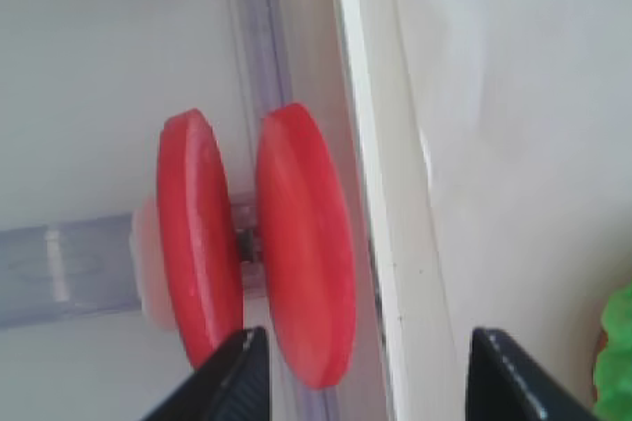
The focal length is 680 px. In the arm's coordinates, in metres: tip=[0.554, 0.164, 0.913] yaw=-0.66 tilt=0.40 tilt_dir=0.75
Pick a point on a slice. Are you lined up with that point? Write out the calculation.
Slice: pixel (300, 202)
Where the gripper would land: (354, 314)
Gap right in the picture ≈ -0.013 m
Gap up in the picture ≈ 0.029 m
Picture right, in the arm's axes = (cos(yaw), sin(yaw)) = (cos(-0.66), sin(-0.66)) = (0.790, -0.613)
Picture up, in the arm's axes = (-sin(yaw), cos(yaw)) = (0.613, 0.790)
Move = gap right × picture right + gap up × picture up = -0.013 × (0.790, -0.613) + 0.029 × (0.613, 0.790) = (0.008, 0.031) m
Target = tip + move = (0.554, 0.164) + (0.008, 0.031) = (0.562, 0.195) m
Distance to move = √(0.008² + 0.031²) = 0.032 m
Lined up (within 0.02 m)? 0.032 ≥ 0.02, so no
